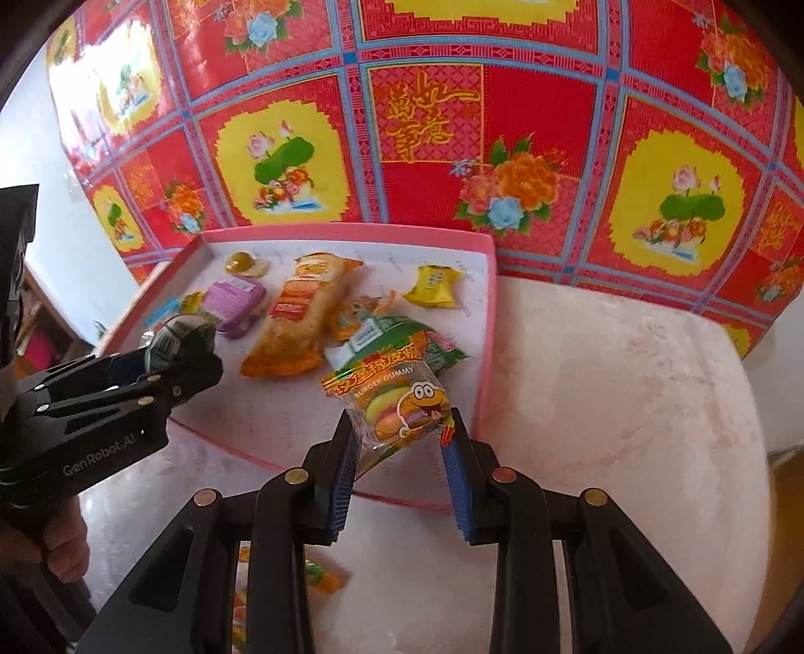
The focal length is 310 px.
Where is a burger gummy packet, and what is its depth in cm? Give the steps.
Location: (395, 398)
Opposite edges: (350, 418), (441, 385)
Apparent span = √((441 - 350)² + (418 - 385)²) = 97 px
Physical span ≈ 3.5 cm
Distance = focal length · physical span / apparent span = 310 · 3.5 / 97 = 11.2 cm
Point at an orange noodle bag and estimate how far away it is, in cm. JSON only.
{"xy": [289, 348], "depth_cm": 16.8}
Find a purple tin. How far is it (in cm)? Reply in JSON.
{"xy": [232, 298], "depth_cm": 19.5}
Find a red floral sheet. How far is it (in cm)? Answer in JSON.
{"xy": [626, 146], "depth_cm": 11.8}
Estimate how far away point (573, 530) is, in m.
0.059
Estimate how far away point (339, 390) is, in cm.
11.6
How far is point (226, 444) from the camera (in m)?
0.147
